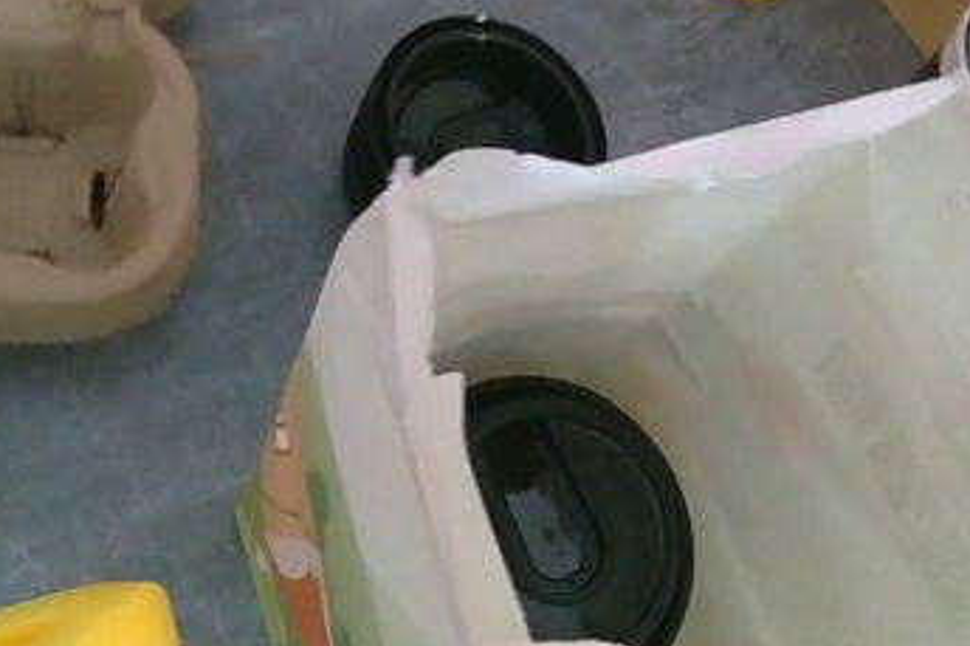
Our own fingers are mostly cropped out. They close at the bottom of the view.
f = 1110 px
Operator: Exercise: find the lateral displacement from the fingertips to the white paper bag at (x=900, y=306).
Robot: 5.7 cm right
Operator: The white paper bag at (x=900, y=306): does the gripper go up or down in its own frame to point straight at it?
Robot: down
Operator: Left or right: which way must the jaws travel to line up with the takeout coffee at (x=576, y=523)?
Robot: left
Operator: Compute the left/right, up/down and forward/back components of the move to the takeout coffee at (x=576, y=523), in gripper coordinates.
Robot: 1.1 cm left, then 12.9 cm down, then 16.3 cm forward
